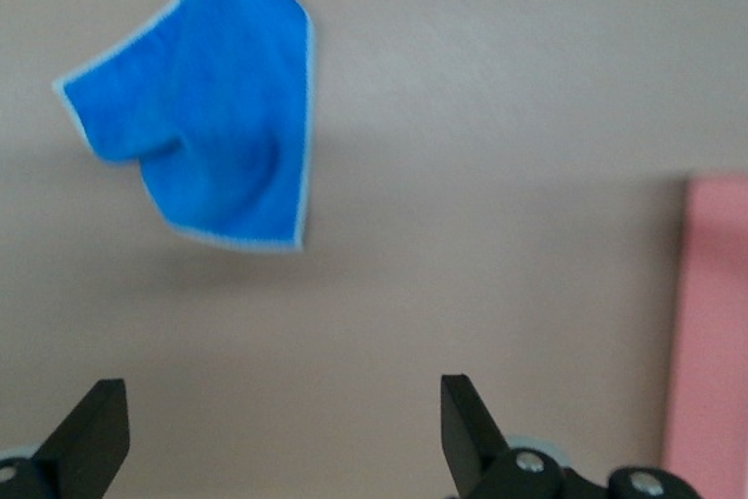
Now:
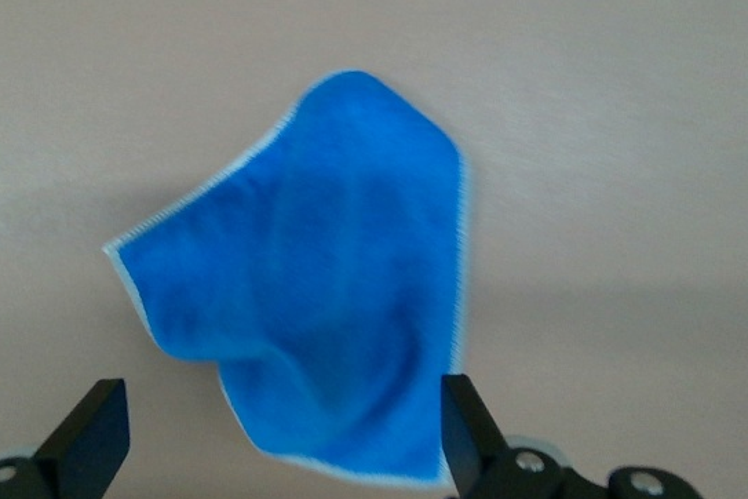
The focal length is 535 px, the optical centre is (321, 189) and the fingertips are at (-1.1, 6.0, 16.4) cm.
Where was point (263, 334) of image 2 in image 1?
[173, 137]
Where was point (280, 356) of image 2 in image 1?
[186, 150]
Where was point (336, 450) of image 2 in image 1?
[225, 223]
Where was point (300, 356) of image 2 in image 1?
[200, 152]
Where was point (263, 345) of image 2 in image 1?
[174, 143]
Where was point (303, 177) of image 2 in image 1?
[198, 31]
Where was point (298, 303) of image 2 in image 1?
[195, 118]
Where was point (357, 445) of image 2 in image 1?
[239, 220]
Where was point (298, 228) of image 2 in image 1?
[195, 67]
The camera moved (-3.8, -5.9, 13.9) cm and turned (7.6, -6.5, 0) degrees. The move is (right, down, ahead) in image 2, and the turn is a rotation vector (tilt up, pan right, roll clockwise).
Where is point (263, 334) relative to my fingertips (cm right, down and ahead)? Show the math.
Same point in image 1: (173, 137)
Lens distortion: small
With the camera's turn undone = (173, 137) rotated by (-7.6, 6.5, 0) degrees = (237, 209)
Disparity in y = 209 - 334 = -125 px
Pixels from centre = 209 - 189 = 20 px
Depth = (focal length × move down - pixels from centre × move ahead) / disparity = (535 × (-5.9) - 20 × 13.9) / (-125) = (-3156.5 - 278) / (-125) = -3434.5 / (-125) = 27.5 cm
Right of the camera = (x - centre x) × depth / focal length = (263 - 321) × 27.5 / 535 = -3.0 cm
Down from the camera = (y - centre y) × depth / focal length = (334 - 189) × 27.5 / 535 = 7.5 cm
From the fingertips = (right, down, depth) - fingertips = (-3.0, 7.5, 27.5) - (-1.1, 6.0, 16.4) = (-1.9, 1.5, 11.1) cm
Between the fingers? no
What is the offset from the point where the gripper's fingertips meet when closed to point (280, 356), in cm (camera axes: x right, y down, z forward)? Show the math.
Same point in image 1: (186, 150)
Lens distortion: small
With the camera's turn undone = (186, 150) rotated by (-7.6, 6.5, 0) degrees = (249, 221)
Disparity in y = 221 - 356 = -135 px
Pixels from centre = 221 - 189 = 32 px
Depth = (focal length × move down - pixels from centre × move ahead) / disparity = (535 × (-5.9) - 32 × 13.9) / (-135) = (-3156.5 - 444.8) / (-135) = -3601.3 / (-135) = 26.7 cm
Right of the camera = (x - centre x) × depth / focal length = (280 - 321) × 26.7 / 535 = -2.0 cm
Down from the camera = (y - centre y) × depth / focal length = (356 - 189) × 26.7 / 535 = 8.3 cm
From the fingertips = (right, down, depth) - fingertips = (-2.0, 8.3, 26.7) - (-1.1, 6.0, 16.4) = (-0.9, 2.3, 10.3) cm
Between the fingers? no
